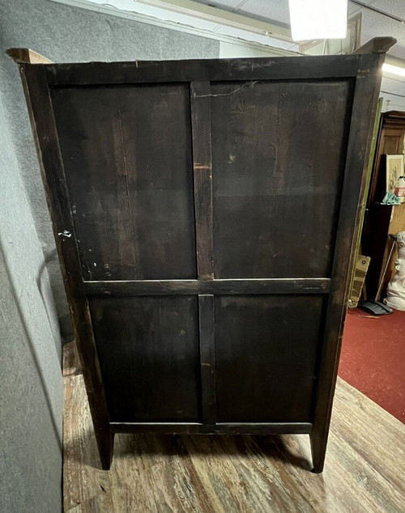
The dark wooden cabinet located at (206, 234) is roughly 1.3m across.
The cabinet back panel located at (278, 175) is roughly 0.5m across.
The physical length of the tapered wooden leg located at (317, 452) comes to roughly 0.2m.
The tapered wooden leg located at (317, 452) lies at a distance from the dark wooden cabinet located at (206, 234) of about 1.3m.
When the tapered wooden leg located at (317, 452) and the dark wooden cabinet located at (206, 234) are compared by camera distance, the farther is the tapered wooden leg.
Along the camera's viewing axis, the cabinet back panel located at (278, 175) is 1.3m out.
